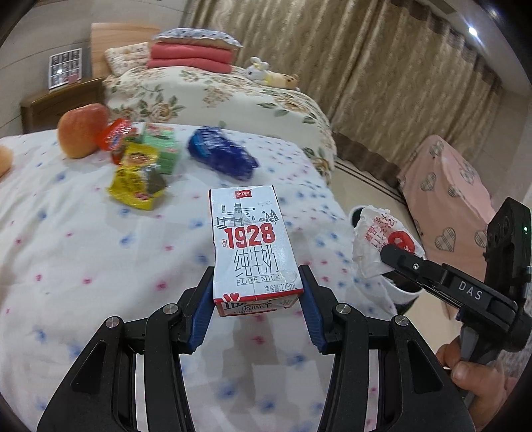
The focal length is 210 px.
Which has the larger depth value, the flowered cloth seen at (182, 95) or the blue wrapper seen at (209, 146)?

The flowered cloth

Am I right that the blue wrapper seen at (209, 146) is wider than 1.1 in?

Yes

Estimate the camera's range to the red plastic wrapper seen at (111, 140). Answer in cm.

22.0 cm

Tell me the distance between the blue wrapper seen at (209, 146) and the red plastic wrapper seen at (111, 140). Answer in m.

0.146 m

